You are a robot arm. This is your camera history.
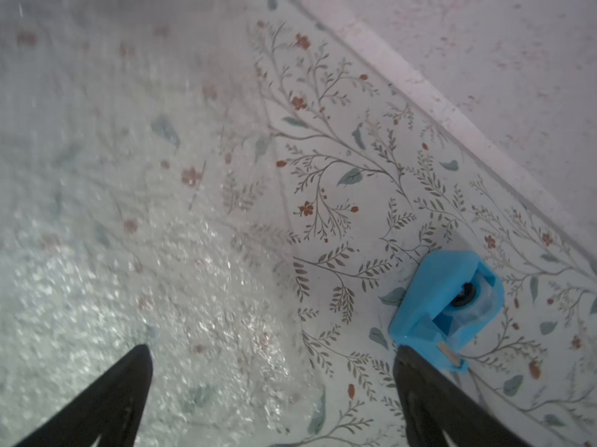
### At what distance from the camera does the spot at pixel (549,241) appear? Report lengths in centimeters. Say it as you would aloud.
Thirty-four centimetres.

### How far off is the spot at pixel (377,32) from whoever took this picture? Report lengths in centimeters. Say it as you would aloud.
Thirty-one centimetres.

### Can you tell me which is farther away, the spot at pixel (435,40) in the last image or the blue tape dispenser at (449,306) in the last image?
The spot at pixel (435,40) in the last image.

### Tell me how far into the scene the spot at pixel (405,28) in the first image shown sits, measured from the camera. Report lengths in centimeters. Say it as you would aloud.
Thirty centimetres.

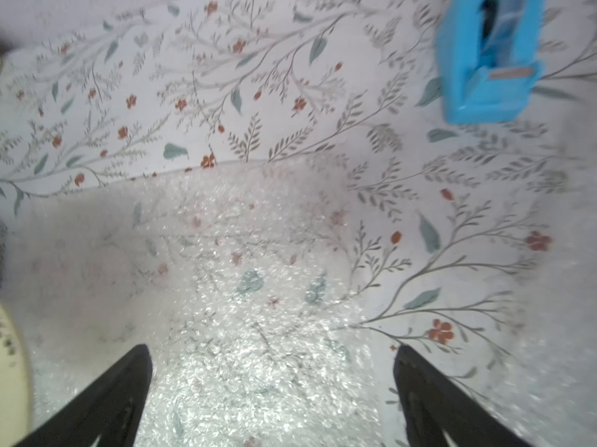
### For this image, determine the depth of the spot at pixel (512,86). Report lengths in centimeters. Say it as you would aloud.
Nineteen centimetres.

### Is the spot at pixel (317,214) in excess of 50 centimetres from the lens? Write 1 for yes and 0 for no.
0

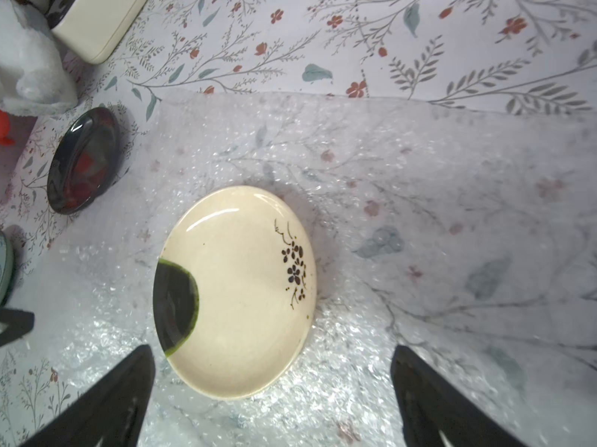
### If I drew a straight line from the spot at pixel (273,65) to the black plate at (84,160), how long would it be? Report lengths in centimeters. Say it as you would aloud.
Twenty-nine centimetres.

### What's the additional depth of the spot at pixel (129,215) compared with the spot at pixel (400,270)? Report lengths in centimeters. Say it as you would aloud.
Eleven centimetres.

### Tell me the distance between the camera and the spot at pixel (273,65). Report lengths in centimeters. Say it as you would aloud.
Twenty-six centimetres.

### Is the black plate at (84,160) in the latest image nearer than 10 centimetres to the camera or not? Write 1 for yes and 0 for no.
0

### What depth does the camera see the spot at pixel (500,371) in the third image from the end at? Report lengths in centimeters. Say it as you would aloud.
Twenty-seven centimetres.

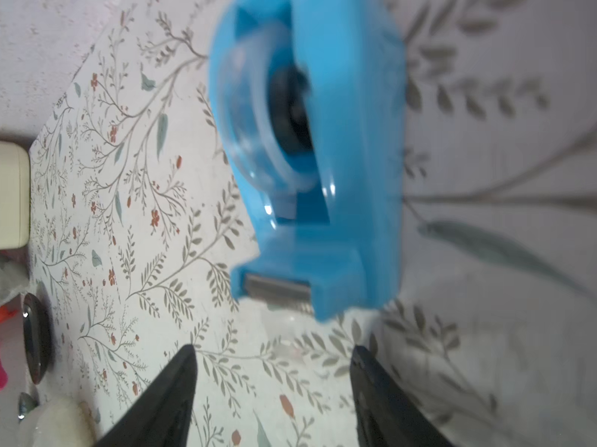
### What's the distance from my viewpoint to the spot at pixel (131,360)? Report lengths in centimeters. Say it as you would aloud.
Twenty-two centimetres.

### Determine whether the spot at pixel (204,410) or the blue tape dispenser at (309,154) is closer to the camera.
The blue tape dispenser at (309,154).

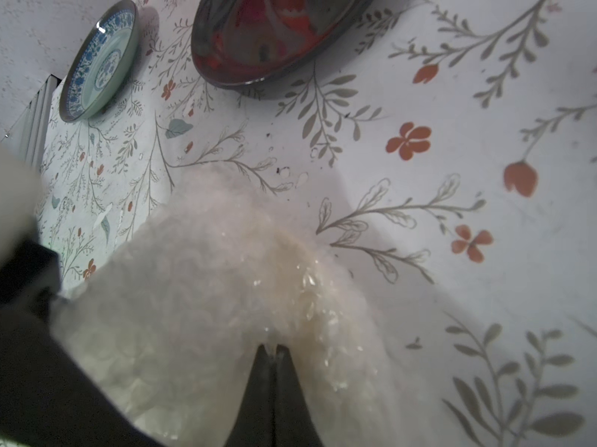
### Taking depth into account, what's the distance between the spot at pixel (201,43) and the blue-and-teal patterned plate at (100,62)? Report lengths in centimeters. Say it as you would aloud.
Twenty-three centimetres.

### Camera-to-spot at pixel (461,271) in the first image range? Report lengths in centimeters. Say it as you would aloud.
Twenty-three centimetres.

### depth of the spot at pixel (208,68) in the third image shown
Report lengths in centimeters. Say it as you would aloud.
Thirty centimetres.

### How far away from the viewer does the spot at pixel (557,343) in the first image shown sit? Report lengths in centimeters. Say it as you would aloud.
Thirty-one centimetres.

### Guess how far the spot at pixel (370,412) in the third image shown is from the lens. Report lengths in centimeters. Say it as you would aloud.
Sixteen centimetres.

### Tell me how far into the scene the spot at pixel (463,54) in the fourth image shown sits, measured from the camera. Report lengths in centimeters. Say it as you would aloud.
Eight centimetres.

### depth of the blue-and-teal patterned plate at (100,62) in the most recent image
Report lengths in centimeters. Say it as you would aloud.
Thirty centimetres.

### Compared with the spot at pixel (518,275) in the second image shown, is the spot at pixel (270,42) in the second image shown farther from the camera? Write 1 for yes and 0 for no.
1

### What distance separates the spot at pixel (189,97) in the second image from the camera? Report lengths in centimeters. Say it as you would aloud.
Twenty-eight centimetres.

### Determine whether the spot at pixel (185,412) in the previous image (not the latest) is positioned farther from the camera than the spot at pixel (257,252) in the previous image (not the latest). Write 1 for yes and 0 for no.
0

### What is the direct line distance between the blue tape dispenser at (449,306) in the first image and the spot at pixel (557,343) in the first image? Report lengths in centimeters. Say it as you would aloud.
Eighteen centimetres.

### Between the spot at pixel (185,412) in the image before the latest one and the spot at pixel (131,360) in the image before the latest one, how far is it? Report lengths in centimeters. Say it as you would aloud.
Nineteen centimetres.

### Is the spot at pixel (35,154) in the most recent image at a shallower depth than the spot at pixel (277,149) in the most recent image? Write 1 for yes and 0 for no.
0

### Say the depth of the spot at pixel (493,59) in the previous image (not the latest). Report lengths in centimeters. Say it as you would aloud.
Eight centimetres.

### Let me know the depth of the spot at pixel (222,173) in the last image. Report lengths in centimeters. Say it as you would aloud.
Sixteen centimetres.

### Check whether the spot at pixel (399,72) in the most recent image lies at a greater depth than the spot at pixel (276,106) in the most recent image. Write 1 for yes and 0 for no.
0

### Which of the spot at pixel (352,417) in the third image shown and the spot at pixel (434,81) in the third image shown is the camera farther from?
The spot at pixel (434,81) in the third image shown.

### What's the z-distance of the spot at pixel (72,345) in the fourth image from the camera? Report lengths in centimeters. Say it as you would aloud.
Thirty-three centimetres.

